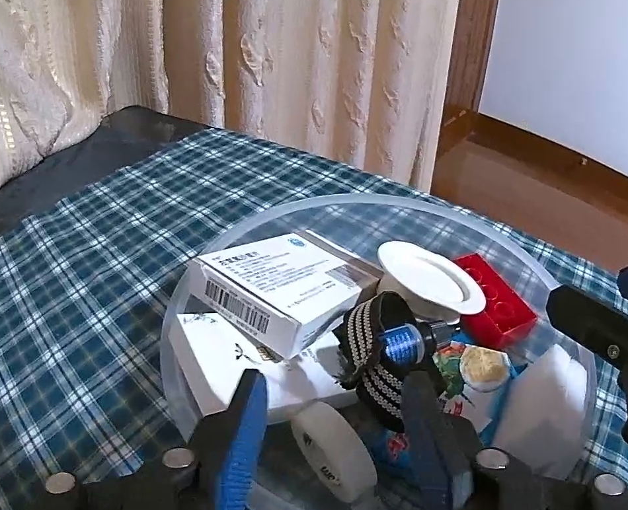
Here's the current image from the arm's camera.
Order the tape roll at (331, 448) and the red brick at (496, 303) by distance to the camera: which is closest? The tape roll.
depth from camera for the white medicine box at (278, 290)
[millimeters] 178mm.
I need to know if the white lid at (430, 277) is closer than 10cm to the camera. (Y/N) N.
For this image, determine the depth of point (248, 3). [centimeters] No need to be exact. 54cm.
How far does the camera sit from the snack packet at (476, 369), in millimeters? 182mm.
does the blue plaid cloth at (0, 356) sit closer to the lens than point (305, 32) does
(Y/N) Y.
